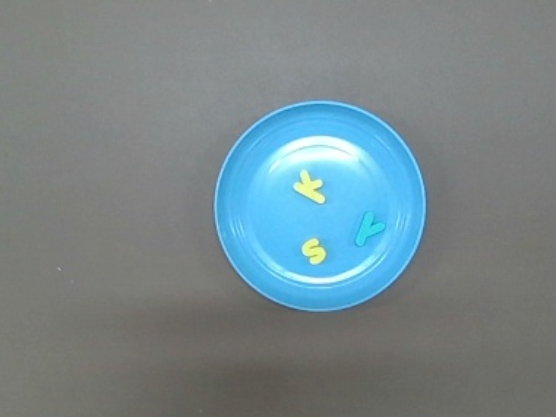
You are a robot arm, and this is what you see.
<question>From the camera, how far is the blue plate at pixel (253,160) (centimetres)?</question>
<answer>The camera is 54.5 cm from the blue plate at pixel (253,160).</answer>
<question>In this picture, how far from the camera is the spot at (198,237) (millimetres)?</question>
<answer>Roughly 562 mm from the viewpoint.</answer>
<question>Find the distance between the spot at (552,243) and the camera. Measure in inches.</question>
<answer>That's 21.8 in.</answer>
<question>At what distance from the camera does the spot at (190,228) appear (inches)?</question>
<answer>22.1 in or so.</answer>
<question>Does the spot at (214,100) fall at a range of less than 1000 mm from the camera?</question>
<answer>Yes.</answer>
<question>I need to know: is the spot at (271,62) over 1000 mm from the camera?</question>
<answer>No.</answer>
